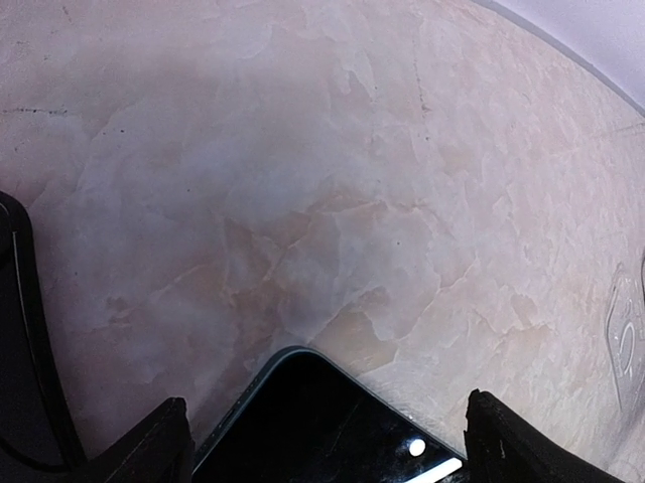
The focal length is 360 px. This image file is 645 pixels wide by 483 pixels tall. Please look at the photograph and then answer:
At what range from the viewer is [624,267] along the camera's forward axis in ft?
0.84

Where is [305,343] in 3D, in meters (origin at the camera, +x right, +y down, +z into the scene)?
(-0.006, 0.034, 0.117)

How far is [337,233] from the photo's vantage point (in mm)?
126

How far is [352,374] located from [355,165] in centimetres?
7.8

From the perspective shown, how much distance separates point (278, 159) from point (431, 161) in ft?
0.23

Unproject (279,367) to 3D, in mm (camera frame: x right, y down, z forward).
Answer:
(-14, 39, 105)

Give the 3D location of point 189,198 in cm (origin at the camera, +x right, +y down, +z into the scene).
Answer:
(-4.2, -1.3, 10.5)

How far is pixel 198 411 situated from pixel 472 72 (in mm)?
206

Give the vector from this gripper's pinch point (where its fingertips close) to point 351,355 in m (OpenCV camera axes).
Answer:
(0.009, -0.010, 0.029)

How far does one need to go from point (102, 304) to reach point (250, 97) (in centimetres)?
8.4

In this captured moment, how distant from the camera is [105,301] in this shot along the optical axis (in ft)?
0.30

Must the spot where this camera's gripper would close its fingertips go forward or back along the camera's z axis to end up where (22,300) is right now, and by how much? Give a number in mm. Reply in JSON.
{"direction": "back", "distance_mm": 24}

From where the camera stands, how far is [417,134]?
0.485 feet

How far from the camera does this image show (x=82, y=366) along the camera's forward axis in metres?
0.09

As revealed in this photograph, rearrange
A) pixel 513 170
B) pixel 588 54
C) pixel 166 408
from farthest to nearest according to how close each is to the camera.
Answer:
pixel 588 54 → pixel 513 170 → pixel 166 408

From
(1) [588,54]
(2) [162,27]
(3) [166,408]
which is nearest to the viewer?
(3) [166,408]

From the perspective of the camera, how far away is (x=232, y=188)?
111mm

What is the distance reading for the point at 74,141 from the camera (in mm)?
90

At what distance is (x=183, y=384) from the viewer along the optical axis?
3.87 inches

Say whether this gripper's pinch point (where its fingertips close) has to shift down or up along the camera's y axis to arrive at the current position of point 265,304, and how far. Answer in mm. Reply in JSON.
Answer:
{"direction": "up", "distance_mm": 31}

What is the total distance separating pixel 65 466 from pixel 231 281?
0.08 metres

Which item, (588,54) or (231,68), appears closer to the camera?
(231,68)

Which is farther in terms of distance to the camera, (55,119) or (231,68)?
(231,68)

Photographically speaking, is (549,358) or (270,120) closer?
(270,120)

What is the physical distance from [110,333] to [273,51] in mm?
114

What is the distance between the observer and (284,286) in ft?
0.38

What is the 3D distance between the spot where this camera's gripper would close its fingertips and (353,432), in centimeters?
2.6
